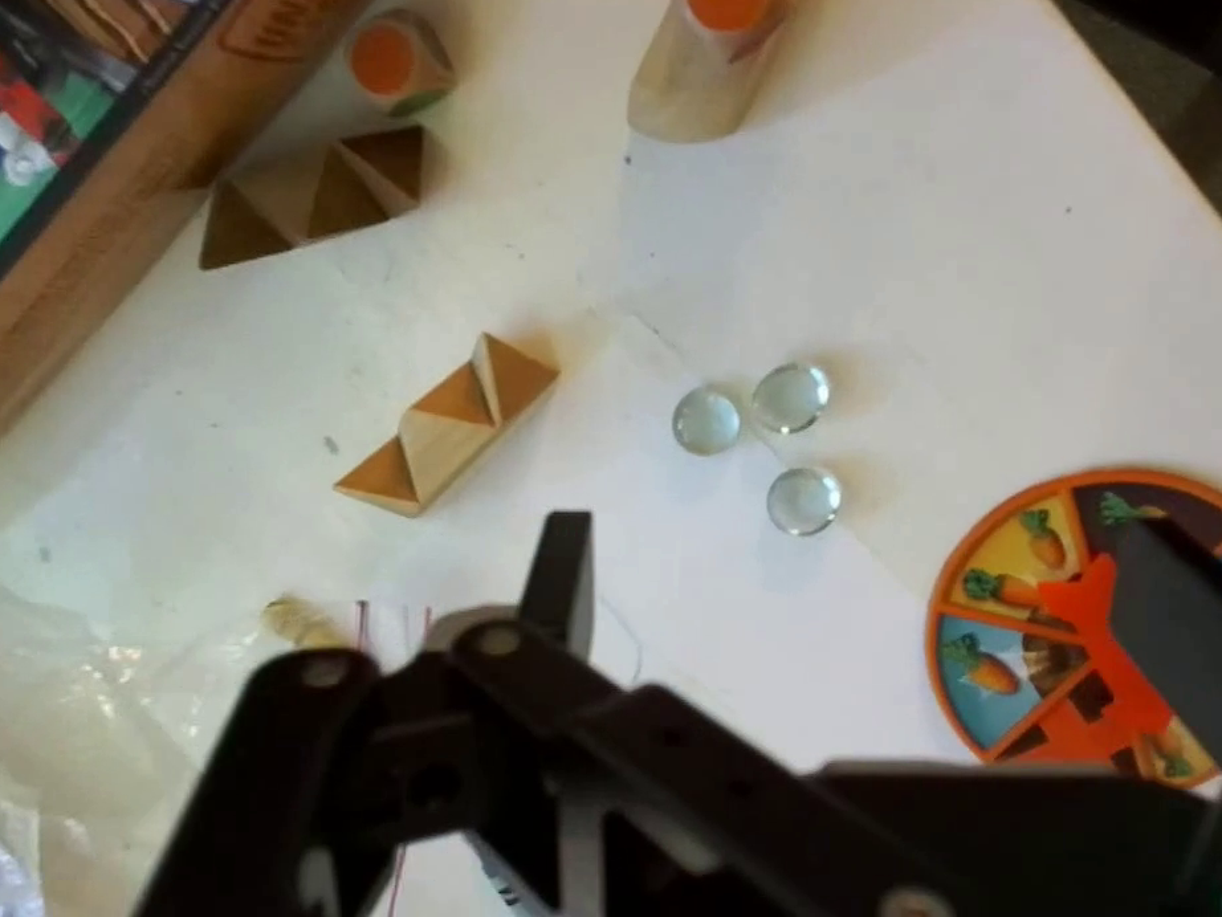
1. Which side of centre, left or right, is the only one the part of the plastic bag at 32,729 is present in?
Left.
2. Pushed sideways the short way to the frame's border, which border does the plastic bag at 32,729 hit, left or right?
Left.
